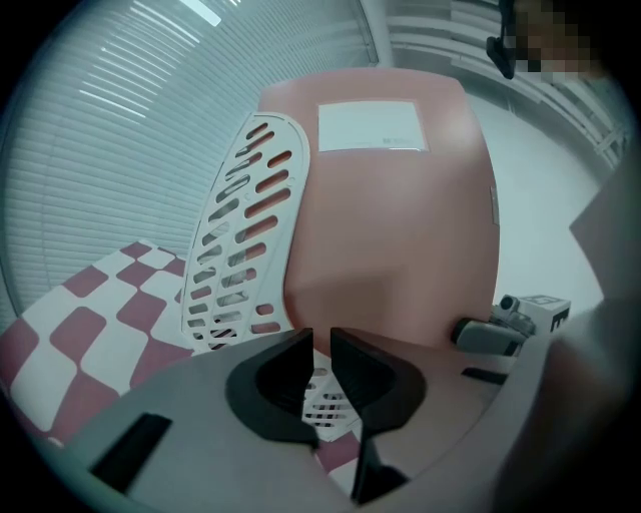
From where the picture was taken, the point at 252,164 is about 125 millimetres away.
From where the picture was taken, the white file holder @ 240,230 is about 128 millimetres away.
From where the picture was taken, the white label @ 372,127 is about 101 millimetres away.
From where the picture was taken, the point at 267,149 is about 121 millimetres away.
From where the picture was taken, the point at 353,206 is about 107 millimetres away.
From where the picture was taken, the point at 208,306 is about 141 millimetres away.
